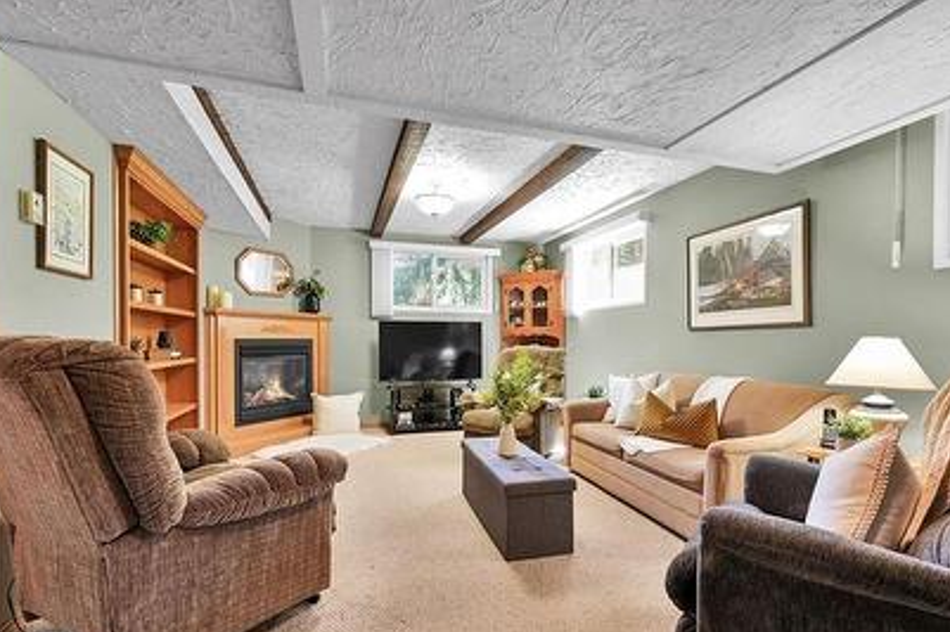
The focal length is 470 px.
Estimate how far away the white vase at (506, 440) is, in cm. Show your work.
Opposite edges: (509, 422), (506, 458)
Physical span ≈ 21.4 cm
Span in pixels = √((509 − 506)² + (458 − 422)²) = 36 px
Depth = focal length × physical span / span in pixels = 470 × 21.4 / 36 = 279.4 cm
